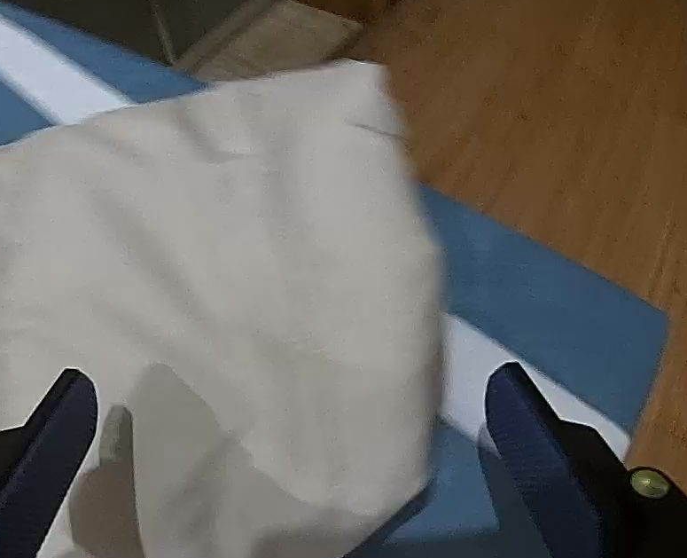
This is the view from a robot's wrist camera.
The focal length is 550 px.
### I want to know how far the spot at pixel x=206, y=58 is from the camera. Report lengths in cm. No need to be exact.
128

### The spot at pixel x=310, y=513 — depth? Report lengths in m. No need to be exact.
0.12

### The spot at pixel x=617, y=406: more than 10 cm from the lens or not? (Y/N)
Y.

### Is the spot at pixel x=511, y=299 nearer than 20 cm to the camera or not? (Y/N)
Y.

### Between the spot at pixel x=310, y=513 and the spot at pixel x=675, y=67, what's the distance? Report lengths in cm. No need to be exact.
158

